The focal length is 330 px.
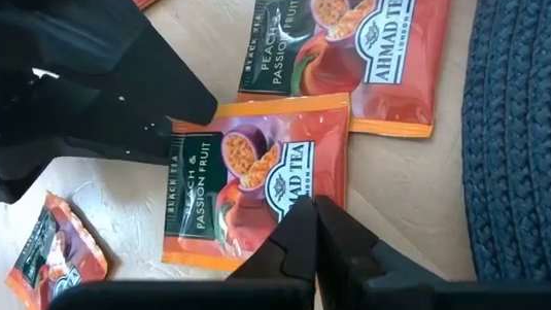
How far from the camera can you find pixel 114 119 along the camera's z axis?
0.146 metres

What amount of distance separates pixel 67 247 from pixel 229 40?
14.4cm

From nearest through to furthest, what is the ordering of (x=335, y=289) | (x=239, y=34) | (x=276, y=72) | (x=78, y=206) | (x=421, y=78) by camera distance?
(x=335, y=289)
(x=421, y=78)
(x=276, y=72)
(x=239, y=34)
(x=78, y=206)

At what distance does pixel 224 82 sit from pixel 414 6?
0.082 meters

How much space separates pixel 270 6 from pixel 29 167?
122 mm

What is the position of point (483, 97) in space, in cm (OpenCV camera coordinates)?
(5.7, -1.6, 9.0)

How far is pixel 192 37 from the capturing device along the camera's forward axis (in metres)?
0.168

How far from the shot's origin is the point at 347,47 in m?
0.117

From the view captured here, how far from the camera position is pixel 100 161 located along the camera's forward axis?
19.3 cm

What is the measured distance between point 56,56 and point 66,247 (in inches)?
5.11

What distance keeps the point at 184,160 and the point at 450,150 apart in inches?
3.95

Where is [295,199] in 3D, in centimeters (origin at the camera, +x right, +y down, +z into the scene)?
(0.7, 1.5, 11.4)

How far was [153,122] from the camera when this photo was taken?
0.492 ft

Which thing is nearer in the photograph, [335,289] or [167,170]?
[335,289]

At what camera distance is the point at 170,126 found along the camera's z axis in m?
0.150

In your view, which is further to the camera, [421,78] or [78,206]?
[78,206]

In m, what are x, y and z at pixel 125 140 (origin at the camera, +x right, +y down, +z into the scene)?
(-0.063, -0.006, 0.142)

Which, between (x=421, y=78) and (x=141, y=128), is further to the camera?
(x=141, y=128)

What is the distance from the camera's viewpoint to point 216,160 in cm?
13.4

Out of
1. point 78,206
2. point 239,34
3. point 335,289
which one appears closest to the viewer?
point 335,289

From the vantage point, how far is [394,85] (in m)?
0.105

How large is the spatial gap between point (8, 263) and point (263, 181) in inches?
8.49

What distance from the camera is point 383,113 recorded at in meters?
0.106
